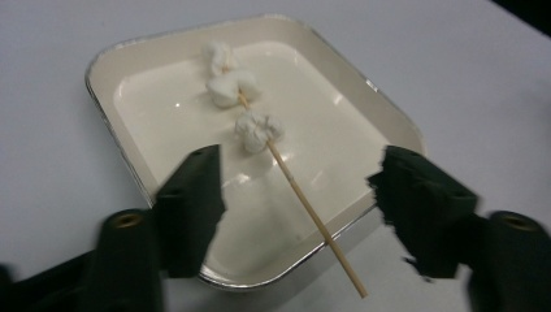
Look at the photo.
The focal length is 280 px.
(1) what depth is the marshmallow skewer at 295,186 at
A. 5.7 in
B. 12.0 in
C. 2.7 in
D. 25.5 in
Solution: A
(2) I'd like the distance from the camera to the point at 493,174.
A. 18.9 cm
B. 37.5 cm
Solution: A
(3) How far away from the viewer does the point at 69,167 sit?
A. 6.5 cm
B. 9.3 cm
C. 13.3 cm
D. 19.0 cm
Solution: C
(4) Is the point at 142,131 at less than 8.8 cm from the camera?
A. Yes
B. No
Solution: B
